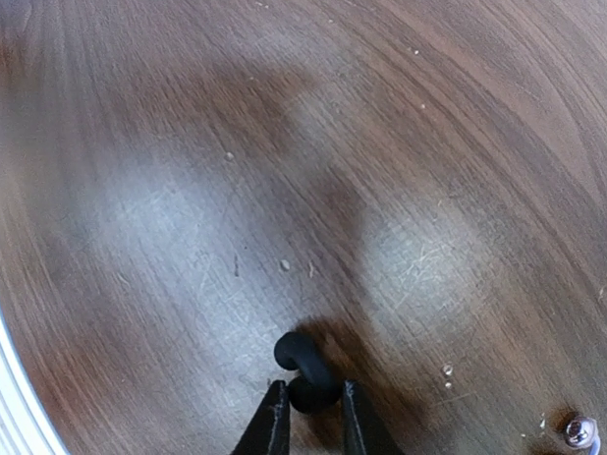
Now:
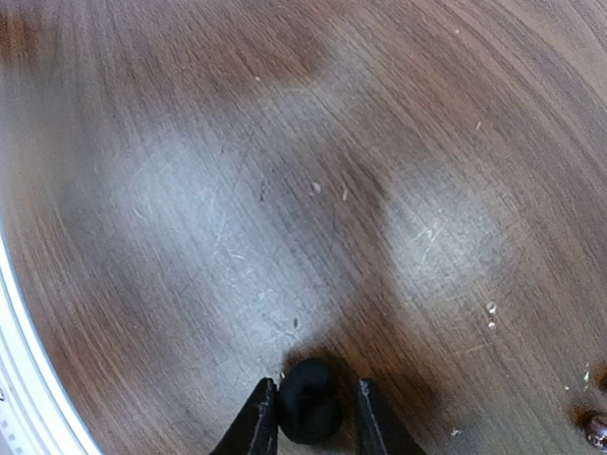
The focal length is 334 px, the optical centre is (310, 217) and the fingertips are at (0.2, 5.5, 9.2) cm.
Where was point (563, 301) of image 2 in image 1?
[517, 361]
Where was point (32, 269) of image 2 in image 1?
[21, 320]
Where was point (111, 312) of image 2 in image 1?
[100, 365]
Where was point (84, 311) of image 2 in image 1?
[74, 362]
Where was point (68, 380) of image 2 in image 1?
[59, 423]
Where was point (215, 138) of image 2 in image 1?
[191, 212]
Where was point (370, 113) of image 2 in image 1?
[336, 193]
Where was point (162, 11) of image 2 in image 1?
[139, 74]
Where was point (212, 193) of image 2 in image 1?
[190, 264]
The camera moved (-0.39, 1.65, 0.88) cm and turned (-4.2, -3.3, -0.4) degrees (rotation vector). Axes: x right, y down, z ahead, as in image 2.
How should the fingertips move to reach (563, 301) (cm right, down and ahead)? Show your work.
In image 1: (517, 361)
Lens distortion: too large to triangulate
Depth ≈ 8.2 cm
Right of the camera ≈ 8.0 cm
Down from the camera ≈ 2.6 cm
From the fingertips = (right, down, depth) - fingertips = (8.0, 2.6, 8.2) - (0.2, 5.5, 9.2) = (7.8, -2.9, -1.0) cm
Between the fingers? no
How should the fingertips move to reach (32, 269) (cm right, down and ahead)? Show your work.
In image 1: (21, 320)
Lens distortion: too large to triangulate
Depth ≈ 12.9 cm
Right of the camera ≈ -14.3 cm
Down from the camera ≈ 2.7 cm
From the fingertips = (right, down, depth) - fingertips = (-14.3, 2.7, 12.9) - (0.2, 5.5, 9.2) = (-14.5, -2.8, 3.7) cm
Between the fingers? no
